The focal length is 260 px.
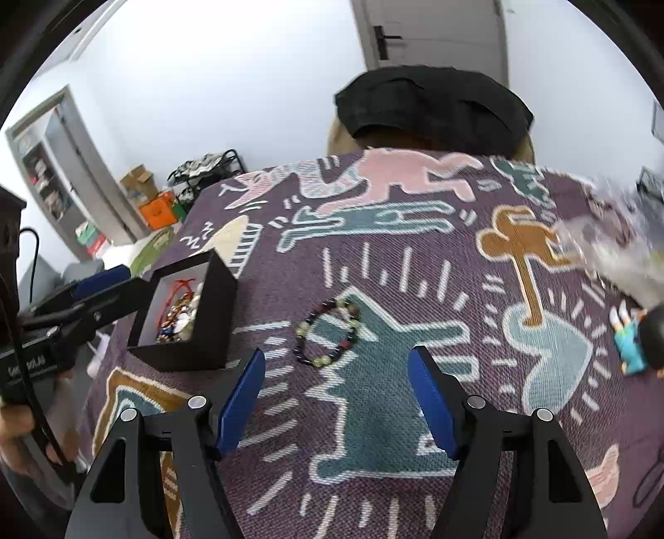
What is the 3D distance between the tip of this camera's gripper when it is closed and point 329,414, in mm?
88

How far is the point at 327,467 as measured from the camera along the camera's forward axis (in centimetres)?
15.8

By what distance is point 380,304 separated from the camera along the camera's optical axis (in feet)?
0.797

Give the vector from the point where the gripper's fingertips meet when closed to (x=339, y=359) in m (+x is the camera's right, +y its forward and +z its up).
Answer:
(0.001, 0.086, -0.028)

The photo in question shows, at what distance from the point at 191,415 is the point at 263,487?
14.8 cm

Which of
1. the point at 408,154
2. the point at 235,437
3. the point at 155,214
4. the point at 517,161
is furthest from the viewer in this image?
the point at 155,214

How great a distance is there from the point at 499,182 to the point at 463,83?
1.047ft

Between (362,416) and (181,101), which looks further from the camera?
(181,101)

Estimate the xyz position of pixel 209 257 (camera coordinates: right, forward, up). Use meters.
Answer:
(-0.144, 0.265, 0.032)

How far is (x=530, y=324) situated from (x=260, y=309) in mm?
279

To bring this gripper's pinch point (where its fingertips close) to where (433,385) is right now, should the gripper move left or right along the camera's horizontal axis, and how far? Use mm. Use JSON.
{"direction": "right", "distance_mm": 35}

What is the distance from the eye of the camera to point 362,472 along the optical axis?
0.495 ft

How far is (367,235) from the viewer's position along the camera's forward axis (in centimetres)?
30.6

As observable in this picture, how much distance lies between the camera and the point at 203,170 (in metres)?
1.532

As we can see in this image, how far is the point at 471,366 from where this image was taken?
0.185 meters

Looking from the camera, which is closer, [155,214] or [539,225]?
[539,225]

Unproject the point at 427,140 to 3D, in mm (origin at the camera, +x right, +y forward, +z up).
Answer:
(217, 510, 344)

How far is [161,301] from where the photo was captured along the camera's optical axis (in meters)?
0.268

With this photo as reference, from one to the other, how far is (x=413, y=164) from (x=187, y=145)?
2027 millimetres

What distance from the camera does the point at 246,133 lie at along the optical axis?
4.972 feet

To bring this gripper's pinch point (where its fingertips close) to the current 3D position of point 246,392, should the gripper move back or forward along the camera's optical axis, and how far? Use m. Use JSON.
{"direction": "back", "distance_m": 0.040}

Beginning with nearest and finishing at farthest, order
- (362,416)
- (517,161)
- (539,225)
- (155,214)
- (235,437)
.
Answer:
(235,437) → (362,416) → (539,225) → (517,161) → (155,214)

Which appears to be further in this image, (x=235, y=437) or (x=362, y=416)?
(x=362, y=416)

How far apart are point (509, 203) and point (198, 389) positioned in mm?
458

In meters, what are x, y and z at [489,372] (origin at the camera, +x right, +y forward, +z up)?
(0.127, 0.177, -0.073)

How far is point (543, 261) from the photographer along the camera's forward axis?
22.6 centimetres

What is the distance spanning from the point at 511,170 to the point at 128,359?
0.663 meters
